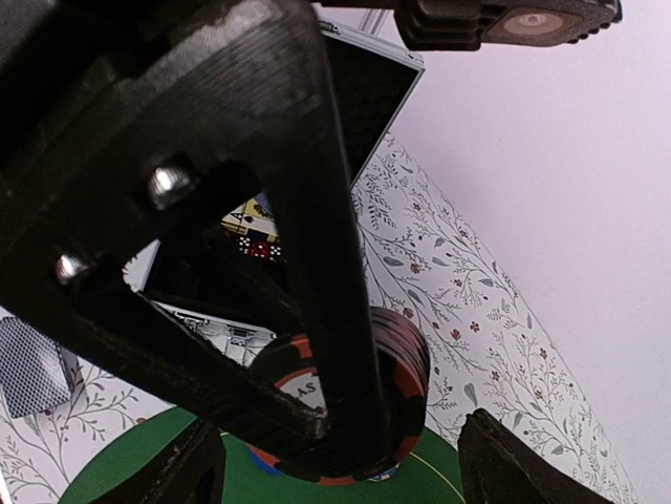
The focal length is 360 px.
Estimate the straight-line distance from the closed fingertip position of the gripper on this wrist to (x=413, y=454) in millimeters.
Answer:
290

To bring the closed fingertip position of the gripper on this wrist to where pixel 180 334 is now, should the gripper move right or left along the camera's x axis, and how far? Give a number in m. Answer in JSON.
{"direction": "left", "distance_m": 0.027}

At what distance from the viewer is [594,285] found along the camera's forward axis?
430mm

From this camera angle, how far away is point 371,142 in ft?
1.275

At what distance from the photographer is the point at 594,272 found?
0.427 m

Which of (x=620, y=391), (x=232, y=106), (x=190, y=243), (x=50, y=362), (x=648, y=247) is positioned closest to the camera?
(x=232, y=106)

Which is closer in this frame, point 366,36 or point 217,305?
point 366,36

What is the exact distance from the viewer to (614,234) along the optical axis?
39.2 centimetres

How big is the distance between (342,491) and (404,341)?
0.285 metres

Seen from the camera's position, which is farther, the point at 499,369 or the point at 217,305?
the point at 499,369

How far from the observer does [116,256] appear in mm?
42

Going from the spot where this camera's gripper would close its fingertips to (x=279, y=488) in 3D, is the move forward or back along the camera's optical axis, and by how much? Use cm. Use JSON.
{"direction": "forward", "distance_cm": 17.0}

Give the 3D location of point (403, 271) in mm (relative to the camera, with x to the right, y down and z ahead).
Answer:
(88, 28, 470)

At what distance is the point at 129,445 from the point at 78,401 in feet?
0.202

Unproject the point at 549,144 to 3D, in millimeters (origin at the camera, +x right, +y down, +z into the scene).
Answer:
(309, -153, 441)

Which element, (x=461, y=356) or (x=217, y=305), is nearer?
(x=217, y=305)

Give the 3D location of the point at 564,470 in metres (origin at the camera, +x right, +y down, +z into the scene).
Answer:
(0.319, 0.310, 0.365)

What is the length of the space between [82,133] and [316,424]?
59 mm

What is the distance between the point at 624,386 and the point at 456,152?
482 mm

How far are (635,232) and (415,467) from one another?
1.340ft

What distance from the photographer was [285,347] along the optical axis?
69 millimetres

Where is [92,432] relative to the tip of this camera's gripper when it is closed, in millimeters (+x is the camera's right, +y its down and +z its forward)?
(-211, 104, 137)

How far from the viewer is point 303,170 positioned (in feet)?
0.123

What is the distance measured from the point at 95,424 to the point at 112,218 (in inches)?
12.22

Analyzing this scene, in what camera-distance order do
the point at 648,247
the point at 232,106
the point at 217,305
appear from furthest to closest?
the point at 648,247 > the point at 217,305 > the point at 232,106

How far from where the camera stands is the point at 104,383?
0.259m

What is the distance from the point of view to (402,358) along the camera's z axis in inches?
2.71
